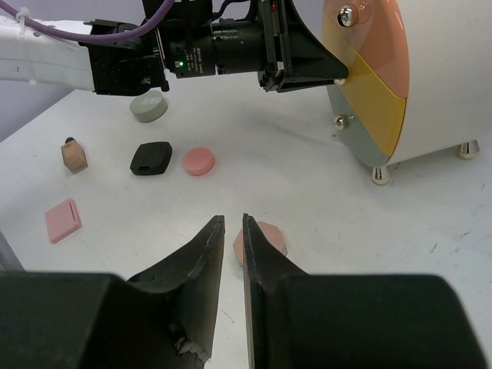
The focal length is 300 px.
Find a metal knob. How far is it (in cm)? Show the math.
Pixel: (347, 14)
Edge pixels: (338, 16), (357, 16)
Size in pixels = 357 − 338 = 19 px
Actual size ≈ 2.0 cm
Depth = focal length × actual size ÷ size in pixels = 300 × 2.0 ÷ 19 = 31.6 cm
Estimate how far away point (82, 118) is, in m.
0.722
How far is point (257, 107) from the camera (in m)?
0.592
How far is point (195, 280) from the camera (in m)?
0.073
